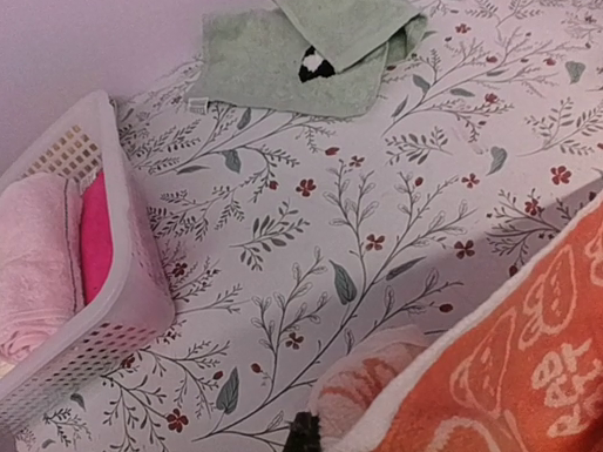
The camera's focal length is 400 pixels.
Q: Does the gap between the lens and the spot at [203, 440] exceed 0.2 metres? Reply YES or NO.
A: YES.
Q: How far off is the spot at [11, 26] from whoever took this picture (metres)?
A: 0.381 metres.
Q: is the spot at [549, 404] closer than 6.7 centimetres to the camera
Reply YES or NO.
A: NO.
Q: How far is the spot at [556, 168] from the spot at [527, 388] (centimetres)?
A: 16.2 centimetres.
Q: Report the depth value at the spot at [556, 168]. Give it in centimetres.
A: 24.6 centimetres.
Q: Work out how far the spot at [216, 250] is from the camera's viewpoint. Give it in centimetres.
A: 32.4 centimetres.
